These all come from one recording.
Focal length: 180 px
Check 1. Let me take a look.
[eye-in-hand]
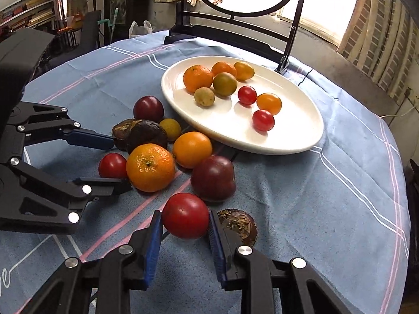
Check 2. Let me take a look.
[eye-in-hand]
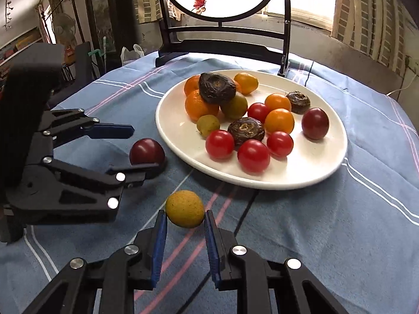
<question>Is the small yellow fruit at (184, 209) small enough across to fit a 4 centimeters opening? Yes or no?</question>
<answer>yes</answer>
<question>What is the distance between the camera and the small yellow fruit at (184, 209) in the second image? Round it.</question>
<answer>Depth: 11 centimeters.</answer>
